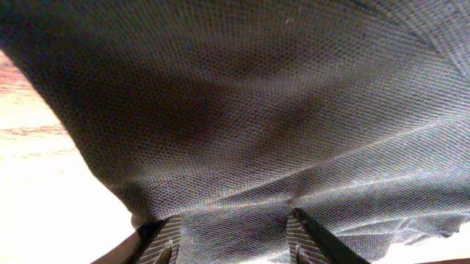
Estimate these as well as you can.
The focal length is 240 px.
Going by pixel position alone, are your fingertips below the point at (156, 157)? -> Yes
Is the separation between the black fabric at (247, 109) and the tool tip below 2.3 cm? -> No
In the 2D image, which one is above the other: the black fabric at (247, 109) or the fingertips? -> The black fabric at (247, 109)
